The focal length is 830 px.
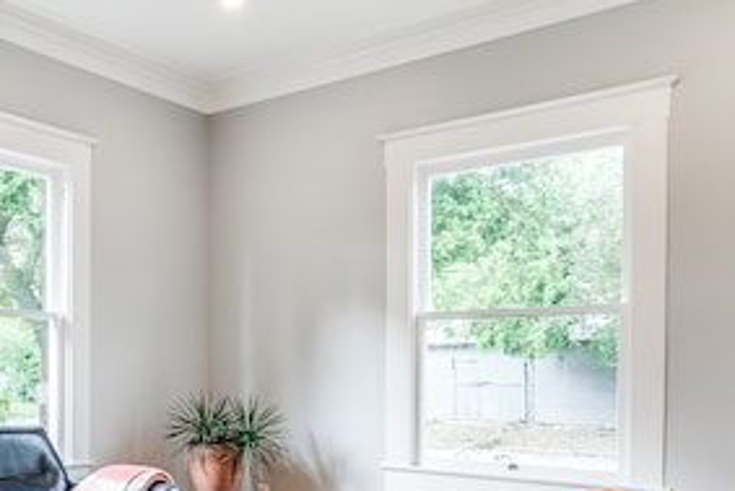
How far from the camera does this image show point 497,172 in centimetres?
470

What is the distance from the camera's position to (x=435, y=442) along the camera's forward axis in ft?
15.3

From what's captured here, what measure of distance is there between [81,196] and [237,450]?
172cm

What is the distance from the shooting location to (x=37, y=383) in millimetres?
4301

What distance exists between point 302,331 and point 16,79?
219 centimetres

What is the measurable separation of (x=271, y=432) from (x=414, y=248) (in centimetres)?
143

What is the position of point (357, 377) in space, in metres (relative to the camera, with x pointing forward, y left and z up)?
(4.86, 0.07, -0.78)

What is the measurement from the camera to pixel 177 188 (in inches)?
209

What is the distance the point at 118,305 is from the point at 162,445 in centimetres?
96

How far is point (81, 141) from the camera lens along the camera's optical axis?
462 cm

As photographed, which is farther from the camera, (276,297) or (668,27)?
(276,297)

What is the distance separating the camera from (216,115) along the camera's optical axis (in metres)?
5.59

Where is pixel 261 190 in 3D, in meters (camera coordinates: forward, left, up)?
(5.34, 0.69, 0.34)

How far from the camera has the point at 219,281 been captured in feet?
17.8

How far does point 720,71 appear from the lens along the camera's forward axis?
4160 mm

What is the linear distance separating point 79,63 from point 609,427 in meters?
3.41

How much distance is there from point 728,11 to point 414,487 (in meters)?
2.65

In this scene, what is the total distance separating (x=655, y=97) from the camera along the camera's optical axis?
426 centimetres

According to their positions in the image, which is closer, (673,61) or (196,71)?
(673,61)

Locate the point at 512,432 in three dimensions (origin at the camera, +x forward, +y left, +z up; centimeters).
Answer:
(448, -73, -99)

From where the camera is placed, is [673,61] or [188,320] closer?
[673,61]
